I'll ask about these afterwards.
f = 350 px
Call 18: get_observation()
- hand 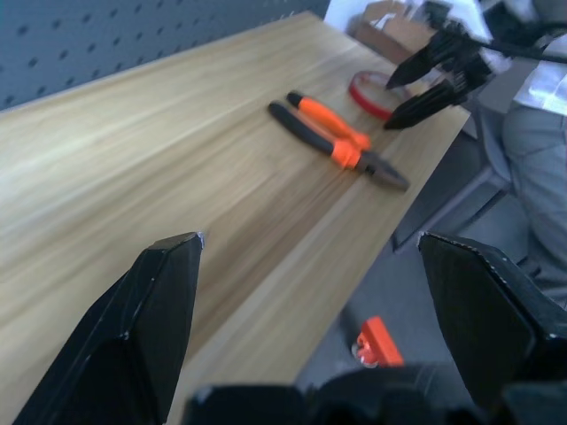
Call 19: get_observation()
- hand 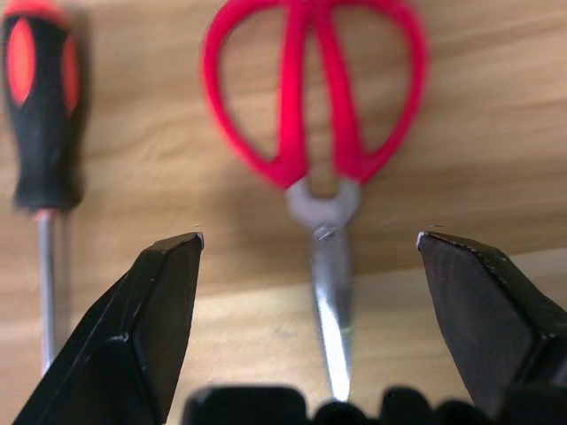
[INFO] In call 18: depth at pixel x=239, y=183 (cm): 28.8
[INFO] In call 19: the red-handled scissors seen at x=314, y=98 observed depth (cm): 14.3
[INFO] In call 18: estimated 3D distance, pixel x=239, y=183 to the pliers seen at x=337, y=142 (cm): 10.6
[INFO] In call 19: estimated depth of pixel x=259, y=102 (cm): 14.6
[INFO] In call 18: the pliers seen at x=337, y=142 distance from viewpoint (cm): 33.1
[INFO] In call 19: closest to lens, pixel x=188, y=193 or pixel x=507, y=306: pixel x=507, y=306
